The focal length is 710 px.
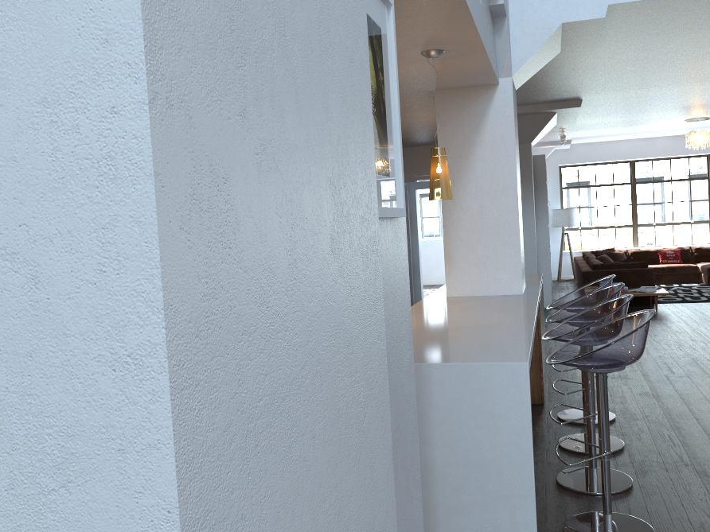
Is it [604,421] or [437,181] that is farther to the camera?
[437,181]

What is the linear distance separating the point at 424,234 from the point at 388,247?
103ft

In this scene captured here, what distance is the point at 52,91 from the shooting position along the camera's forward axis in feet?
1.54

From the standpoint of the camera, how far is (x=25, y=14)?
469mm

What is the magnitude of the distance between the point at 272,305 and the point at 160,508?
21 cm

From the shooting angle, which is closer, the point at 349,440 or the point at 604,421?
the point at 349,440

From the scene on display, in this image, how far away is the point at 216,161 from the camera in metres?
0.54

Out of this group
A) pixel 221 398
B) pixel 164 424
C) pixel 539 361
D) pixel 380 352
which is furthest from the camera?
pixel 539 361

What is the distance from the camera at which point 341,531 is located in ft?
2.61

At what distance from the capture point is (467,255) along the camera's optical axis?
5576 mm

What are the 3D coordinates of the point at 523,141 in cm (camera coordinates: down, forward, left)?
(-184, 1039, -249)

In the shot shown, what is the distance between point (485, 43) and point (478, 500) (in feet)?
8.84

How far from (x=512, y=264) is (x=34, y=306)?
521cm

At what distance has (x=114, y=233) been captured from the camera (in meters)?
0.46

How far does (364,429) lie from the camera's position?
0.90 metres

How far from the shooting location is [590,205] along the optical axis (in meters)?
15.8

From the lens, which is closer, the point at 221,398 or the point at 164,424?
the point at 164,424

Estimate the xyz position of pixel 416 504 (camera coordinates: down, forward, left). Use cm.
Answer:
(57, 169, -15)

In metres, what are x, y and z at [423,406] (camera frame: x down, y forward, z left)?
(0.61, 3.06, -0.30)

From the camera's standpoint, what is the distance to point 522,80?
19.2ft

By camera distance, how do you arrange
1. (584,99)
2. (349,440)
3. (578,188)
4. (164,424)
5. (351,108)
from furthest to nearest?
(578,188) → (584,99) → (351,108) → (349,440) → (164,424)

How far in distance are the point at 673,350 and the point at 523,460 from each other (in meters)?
4.98

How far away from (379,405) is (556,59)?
20.3 ft
